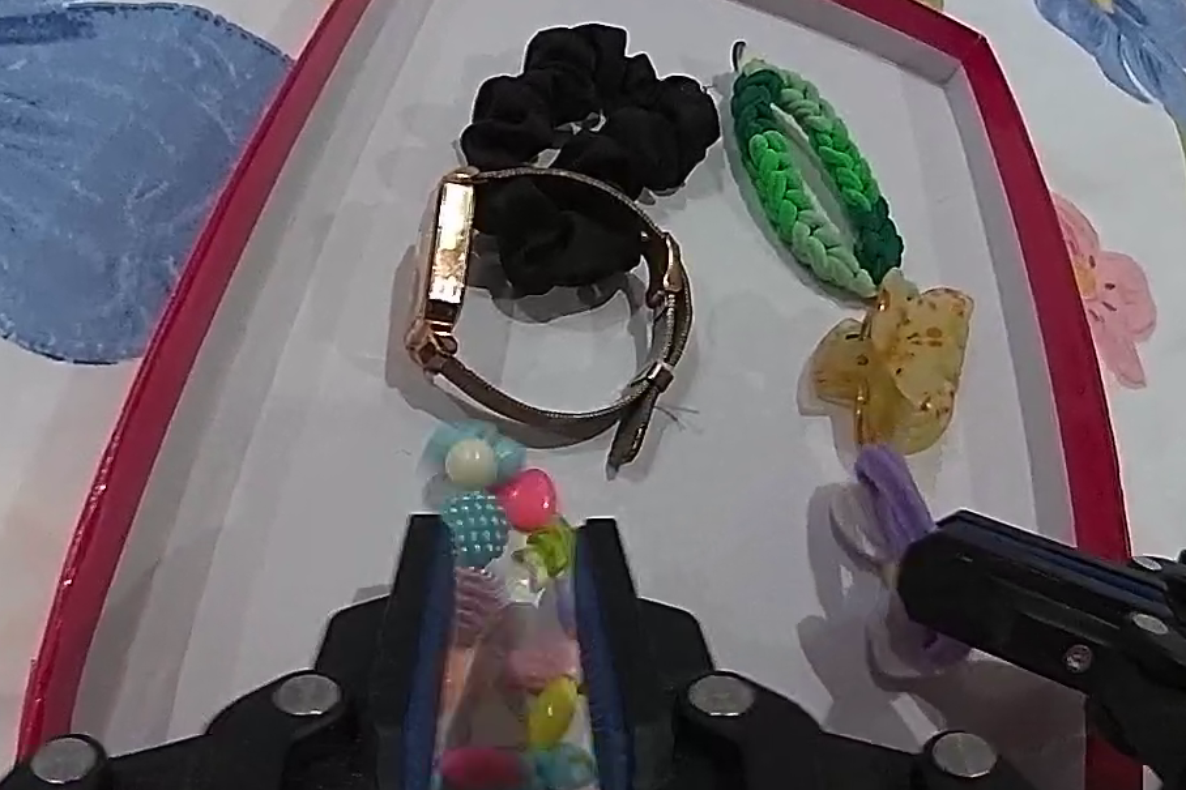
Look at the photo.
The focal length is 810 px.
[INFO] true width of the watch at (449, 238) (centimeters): 5.9
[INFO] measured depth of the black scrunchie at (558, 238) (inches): 6.8
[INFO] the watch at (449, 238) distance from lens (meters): 0.157
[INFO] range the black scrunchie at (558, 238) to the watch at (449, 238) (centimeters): 2.7
